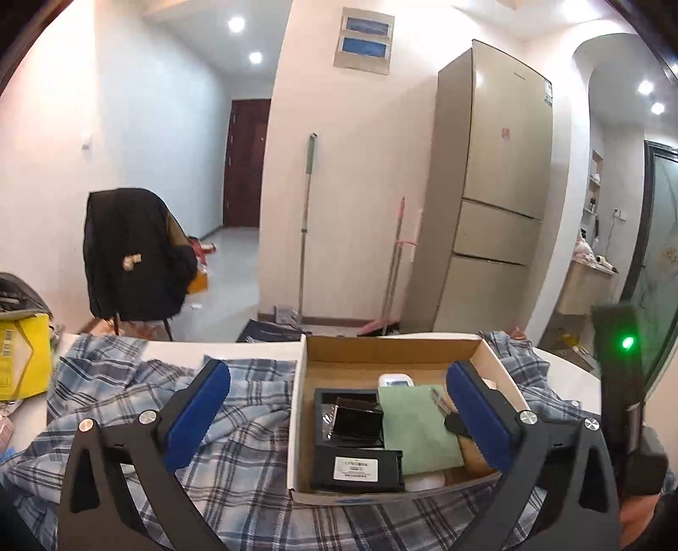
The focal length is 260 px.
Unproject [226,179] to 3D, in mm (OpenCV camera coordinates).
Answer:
(-1816, -1723, 3665)

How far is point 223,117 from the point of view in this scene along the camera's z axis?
10.053ft

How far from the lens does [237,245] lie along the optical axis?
3189 mm

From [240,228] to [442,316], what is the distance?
372.3cm

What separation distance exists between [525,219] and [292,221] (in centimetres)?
126.3

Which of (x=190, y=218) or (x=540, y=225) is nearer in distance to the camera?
(x=540, y=225)

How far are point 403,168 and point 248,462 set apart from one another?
1.522 meters

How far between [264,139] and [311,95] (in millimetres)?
2748

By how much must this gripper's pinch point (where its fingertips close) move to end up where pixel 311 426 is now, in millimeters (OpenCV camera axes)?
(-27, 100, 93)

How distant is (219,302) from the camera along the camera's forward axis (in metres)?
1.860

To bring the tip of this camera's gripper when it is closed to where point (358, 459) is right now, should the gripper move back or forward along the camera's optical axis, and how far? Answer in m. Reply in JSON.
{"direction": "forward", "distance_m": 0.031}

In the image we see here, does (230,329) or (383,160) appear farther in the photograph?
(230,329)

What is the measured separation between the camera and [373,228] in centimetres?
149.8

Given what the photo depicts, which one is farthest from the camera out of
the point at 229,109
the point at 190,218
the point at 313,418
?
the point at 229,109

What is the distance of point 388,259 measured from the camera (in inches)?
62.09

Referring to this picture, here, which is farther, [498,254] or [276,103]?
[276,103]

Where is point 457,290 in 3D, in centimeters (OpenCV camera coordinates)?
(56.1, 2.3, 115.4)

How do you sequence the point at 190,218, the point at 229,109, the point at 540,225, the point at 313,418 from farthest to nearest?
the point at 229,109, the point at 190,218, the point at 540,225, the point at 313,418

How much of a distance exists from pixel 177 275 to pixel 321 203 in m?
0.873

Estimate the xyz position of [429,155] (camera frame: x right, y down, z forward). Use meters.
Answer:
(0.532, -0.775, 1.341)

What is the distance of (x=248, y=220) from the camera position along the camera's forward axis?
394.1 cm

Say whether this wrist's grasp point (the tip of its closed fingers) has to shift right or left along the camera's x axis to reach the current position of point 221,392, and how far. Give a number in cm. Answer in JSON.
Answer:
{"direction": "left", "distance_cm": 5.2}

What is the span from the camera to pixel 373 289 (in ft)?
5.421

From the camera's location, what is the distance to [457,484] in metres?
0.143

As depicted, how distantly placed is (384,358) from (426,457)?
146mm

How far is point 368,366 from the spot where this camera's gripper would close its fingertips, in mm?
192

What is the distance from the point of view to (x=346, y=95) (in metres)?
1.185
